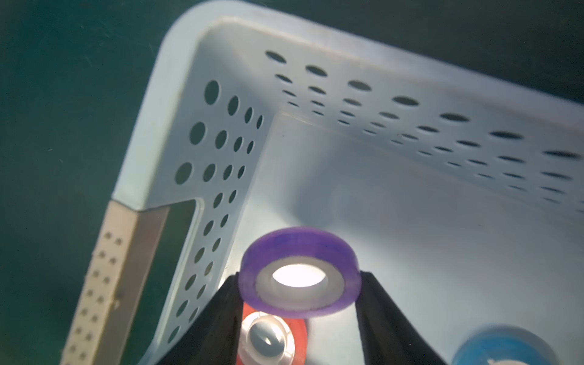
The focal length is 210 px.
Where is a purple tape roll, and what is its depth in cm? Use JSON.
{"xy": [299, 245], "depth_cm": 7.5}
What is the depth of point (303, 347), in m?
0.132
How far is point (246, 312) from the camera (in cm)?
13.1
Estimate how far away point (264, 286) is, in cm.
8.9
